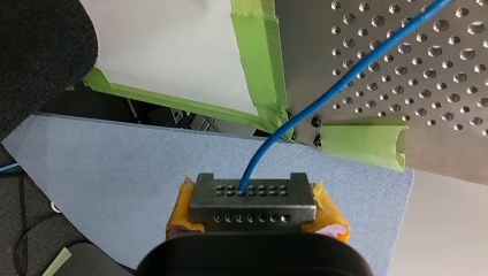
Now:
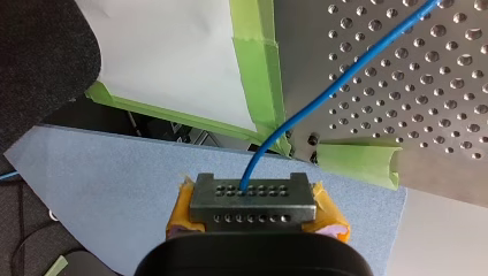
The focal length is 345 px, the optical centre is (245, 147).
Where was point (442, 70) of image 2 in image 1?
[451, 41]
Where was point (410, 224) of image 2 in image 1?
[417, 208]
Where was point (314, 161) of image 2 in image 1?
[318, 144]
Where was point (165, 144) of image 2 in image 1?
[164, 130]
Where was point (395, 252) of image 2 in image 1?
[401, 237]
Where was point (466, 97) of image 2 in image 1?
[477, 69]
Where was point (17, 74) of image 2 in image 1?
[13, 60]
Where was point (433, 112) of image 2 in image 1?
[441, 87]
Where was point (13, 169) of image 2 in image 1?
[13, 160]
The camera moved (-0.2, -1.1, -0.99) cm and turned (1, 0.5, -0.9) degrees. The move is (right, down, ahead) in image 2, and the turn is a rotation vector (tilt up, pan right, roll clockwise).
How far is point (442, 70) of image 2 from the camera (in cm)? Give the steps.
Same point in image 1: (451, 41)
Lens distortion: small
With the camera's turn undone = (451, 41) rotated by (-1, -0.5, 0.9) degrees = (447, 51)
Shift in y = 51 - 70 = -19 px
Pixels from centre = 51 - 147 = -96 px
Depth = (focal length × move down - pixels from centre × move ahead) / shift = (345 × (-1.1) - (-96) × (-0.99)) / (-19) = (-379.5 - 95.04) / (-19) = -474.54 / (-19) = 25.0 cm
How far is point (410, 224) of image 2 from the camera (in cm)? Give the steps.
Same point in image 1: (417, 208)
Lens distortion: small
With the camera's turn undone = (417, 208) rotated by (-1, -0.5, 0.9) degrees = (413, 217)
Shift in y = 217 - 224 = -7 px, too small to triangulate
Depth by eye ≈ 41.4 cm
